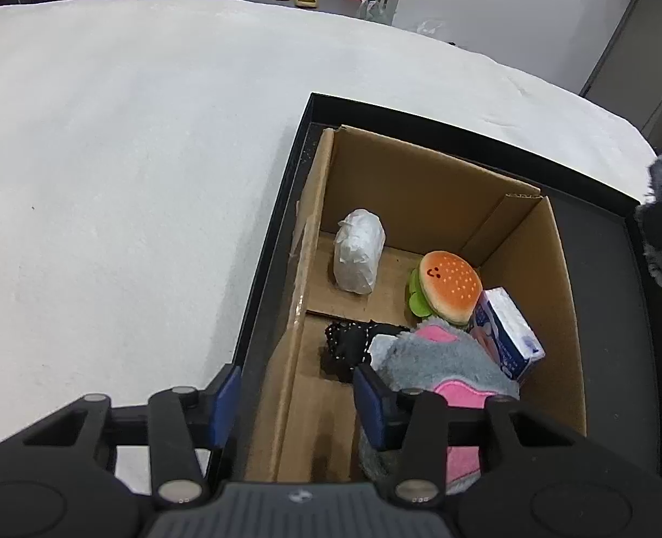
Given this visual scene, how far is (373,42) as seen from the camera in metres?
0.532

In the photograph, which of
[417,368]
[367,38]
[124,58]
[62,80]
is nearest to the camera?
[417,368]

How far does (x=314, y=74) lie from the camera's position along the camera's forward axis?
446 millimetres

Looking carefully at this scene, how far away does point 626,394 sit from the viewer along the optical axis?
0.915 ft

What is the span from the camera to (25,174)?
0.290 meters

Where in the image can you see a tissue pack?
(510, 335)

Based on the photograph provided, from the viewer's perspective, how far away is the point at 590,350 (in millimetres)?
294

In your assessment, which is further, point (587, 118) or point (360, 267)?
point (587, 118)

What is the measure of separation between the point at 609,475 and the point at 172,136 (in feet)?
1.266

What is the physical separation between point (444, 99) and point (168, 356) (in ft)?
1.435

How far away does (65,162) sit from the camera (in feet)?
1.001

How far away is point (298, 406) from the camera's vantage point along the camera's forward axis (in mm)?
222

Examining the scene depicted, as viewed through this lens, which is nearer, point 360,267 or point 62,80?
point 360,267

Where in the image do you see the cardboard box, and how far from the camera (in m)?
[566,294], 0.199 m

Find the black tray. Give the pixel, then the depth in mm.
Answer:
(273,245), 284 mm

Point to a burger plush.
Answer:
(447, 288)

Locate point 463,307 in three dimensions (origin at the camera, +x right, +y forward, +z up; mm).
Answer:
(82, 241, -24)

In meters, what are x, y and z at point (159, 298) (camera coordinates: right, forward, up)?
(-0.114, 0.254, -0.020)

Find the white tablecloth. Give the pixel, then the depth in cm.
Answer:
(85, 185), 29.5 cm

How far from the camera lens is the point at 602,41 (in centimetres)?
118.2

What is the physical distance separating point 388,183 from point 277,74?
26.9 cm

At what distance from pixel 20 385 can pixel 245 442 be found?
6.09 inches
